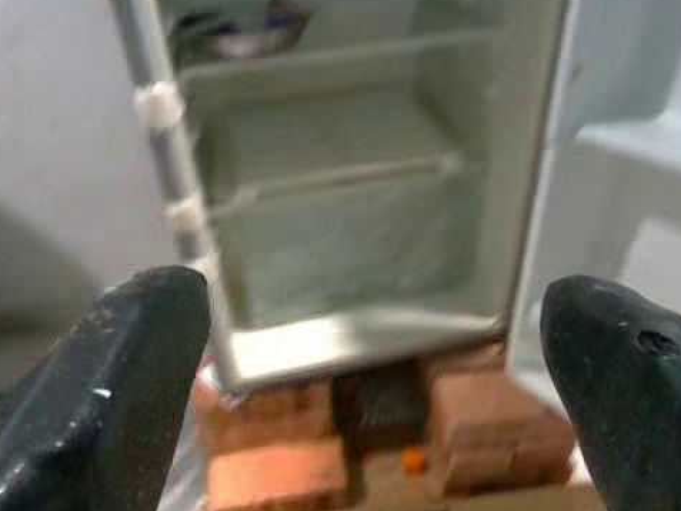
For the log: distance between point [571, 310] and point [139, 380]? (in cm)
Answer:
6.4
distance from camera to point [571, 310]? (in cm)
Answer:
9.0
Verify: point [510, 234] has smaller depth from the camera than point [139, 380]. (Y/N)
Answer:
N
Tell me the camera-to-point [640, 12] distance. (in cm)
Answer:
46.1
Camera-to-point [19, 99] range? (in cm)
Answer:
93.7
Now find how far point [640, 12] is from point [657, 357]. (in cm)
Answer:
48.6
